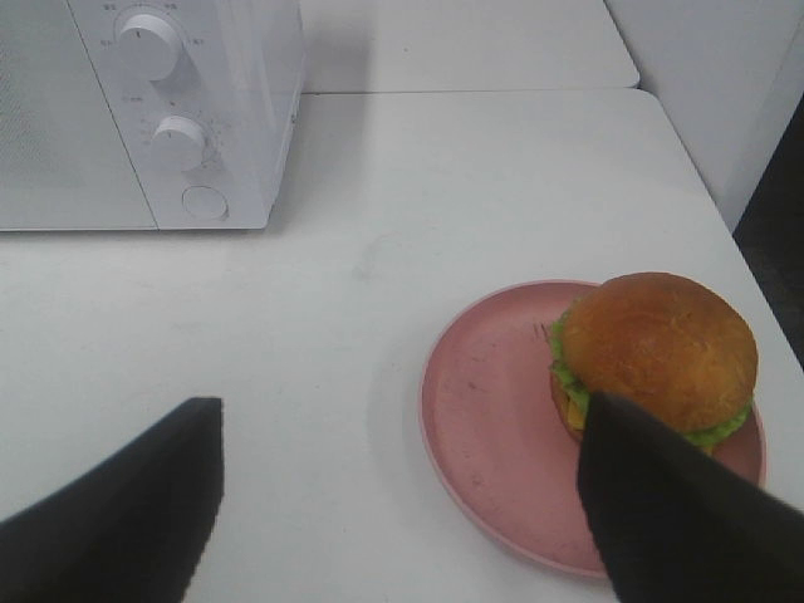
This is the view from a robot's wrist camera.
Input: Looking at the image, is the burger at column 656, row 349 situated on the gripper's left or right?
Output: Right, I think.
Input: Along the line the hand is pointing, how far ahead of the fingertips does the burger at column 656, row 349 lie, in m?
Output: I'd say 0.189 meters.
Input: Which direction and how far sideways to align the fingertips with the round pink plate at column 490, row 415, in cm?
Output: Should be 6.4 centimeters right.
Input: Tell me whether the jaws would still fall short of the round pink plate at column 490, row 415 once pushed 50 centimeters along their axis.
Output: nope
